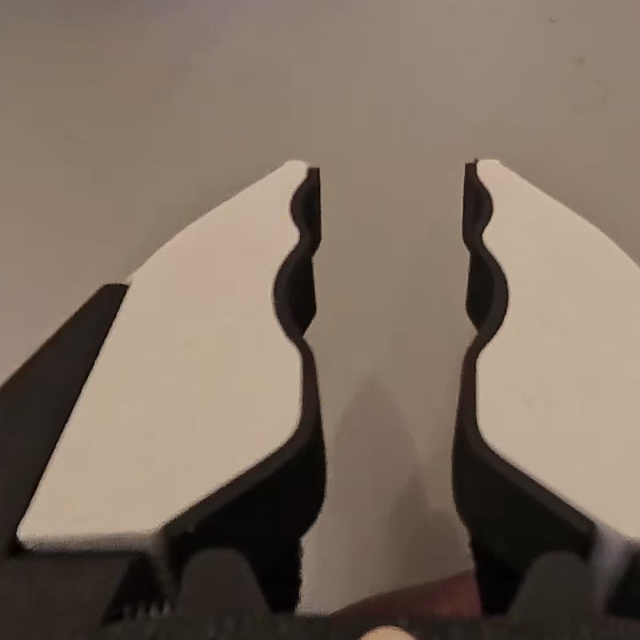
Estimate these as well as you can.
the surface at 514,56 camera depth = 26.4 centimeters
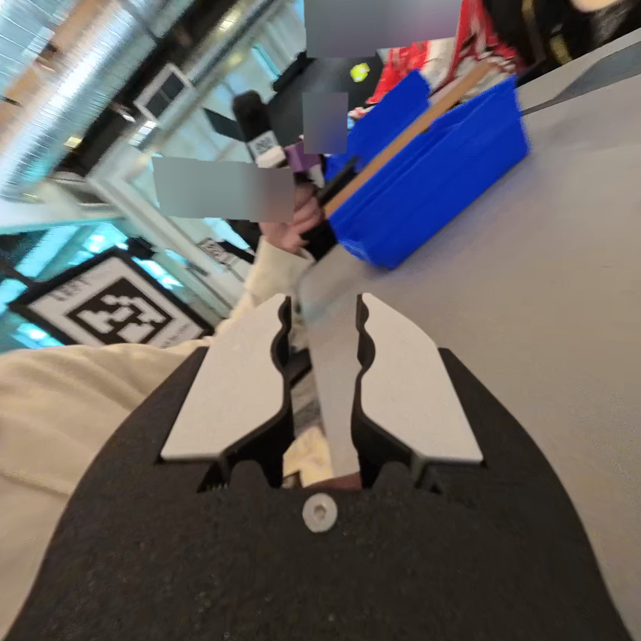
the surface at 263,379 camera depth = 8.1 centimeters
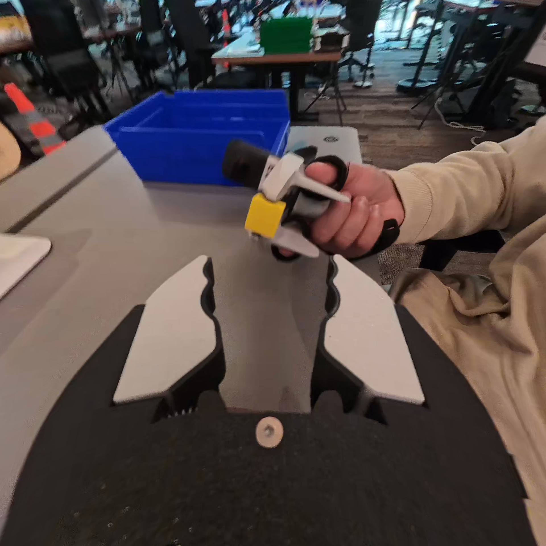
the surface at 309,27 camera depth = 121.5 centimeters
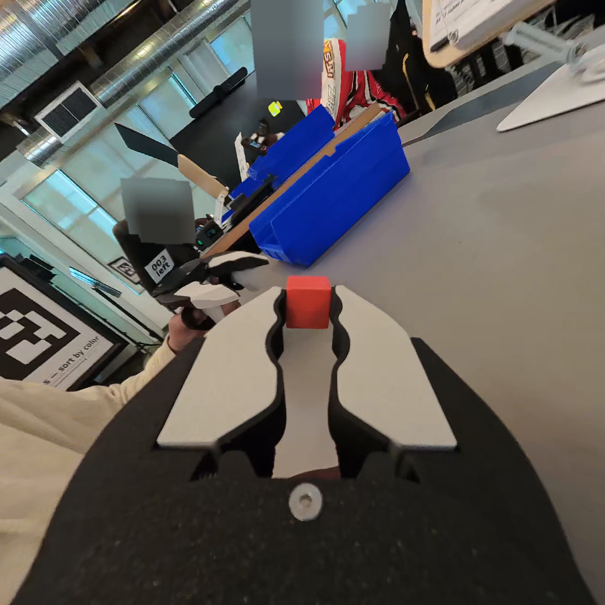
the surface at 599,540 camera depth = 9.3 centimeters
